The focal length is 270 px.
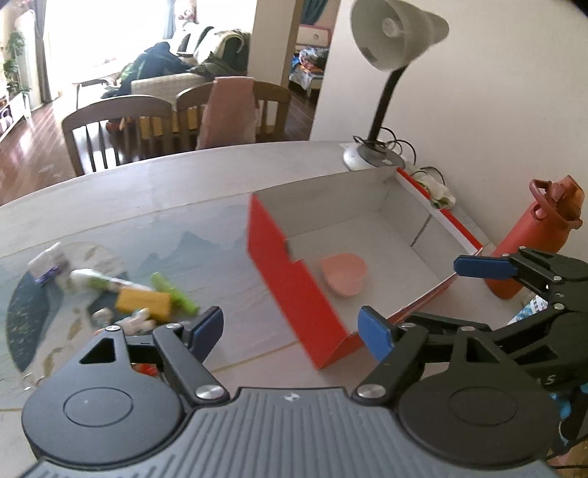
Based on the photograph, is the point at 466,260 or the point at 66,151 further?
the point at 66,151

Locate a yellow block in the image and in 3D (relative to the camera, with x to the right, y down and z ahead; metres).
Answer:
[145,302], at (-0.172, 0.068, 0.290)

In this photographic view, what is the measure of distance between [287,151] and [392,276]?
0.38 meters

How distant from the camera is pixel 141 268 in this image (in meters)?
0.35

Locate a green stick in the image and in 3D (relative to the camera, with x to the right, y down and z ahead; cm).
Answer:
(176,294), at (-14.3, 6.1, 31.9)

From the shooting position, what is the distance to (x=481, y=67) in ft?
1.49

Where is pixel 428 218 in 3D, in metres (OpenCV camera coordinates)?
(0.226, -0.044, 0.414)

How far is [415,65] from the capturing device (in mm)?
632

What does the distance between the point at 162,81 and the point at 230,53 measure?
1.739 feet

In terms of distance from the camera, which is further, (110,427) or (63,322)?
(63,322)

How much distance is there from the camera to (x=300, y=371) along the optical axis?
300mm

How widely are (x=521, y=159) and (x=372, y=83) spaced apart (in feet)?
1.87

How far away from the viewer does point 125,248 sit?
0.37 metres

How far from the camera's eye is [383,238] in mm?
472

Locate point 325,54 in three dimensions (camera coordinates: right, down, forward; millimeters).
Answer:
(435, -2422, 2879)

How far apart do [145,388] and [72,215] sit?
1.674 feet

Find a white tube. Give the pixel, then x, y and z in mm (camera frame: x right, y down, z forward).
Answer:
(99, 279), at (-263, 47, 309)

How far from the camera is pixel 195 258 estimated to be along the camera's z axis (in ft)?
1.26

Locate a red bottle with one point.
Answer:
(529, 239)

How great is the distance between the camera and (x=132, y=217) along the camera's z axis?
1.363 ft

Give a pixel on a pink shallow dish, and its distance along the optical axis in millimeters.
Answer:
(343, 274), 374 millimeters

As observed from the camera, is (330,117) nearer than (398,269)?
No

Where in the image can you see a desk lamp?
(384, 101)
